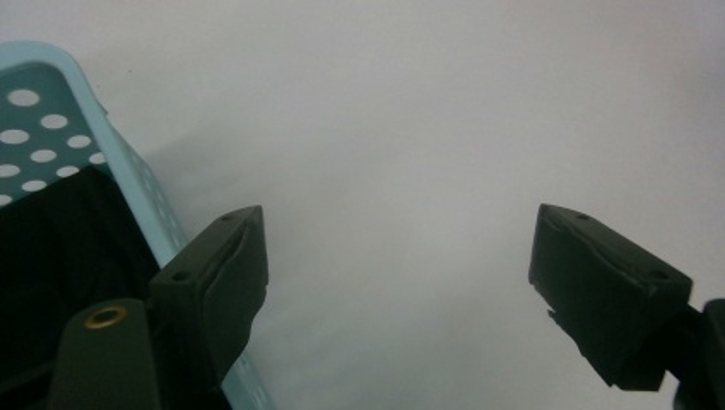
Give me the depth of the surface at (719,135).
27.2 centimetres
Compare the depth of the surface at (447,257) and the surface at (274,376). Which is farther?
The surface at (447,257)
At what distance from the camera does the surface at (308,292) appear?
19.7 centimetres
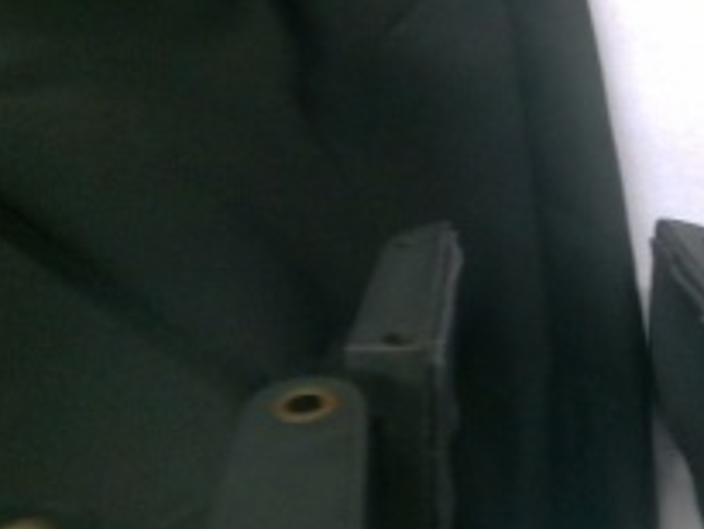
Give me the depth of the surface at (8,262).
18.1 centimetres
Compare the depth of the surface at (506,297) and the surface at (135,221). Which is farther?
The surface at (135,221)
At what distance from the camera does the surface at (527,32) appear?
15.5 centimetres
